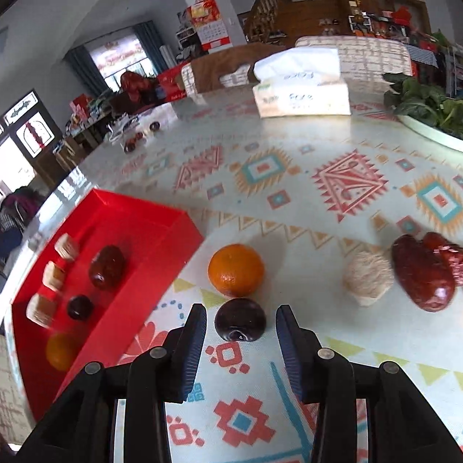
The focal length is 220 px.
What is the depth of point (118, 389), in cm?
6.1
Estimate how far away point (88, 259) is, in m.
0.230
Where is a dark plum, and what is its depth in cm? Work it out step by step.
Position in the image: (239, 320)
Opposite edges: (214, 320), (266, 320)
Apparent size = 266 - 214 = 52 px
Real size: about 2.9 cm
Distance from the camera = focal length * real size / apparent size = 220 * 2.9 / 52 = 12.3 cm
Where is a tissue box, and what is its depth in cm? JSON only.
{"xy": [299, 91], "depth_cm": 24.7}
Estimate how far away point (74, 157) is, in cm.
309.1
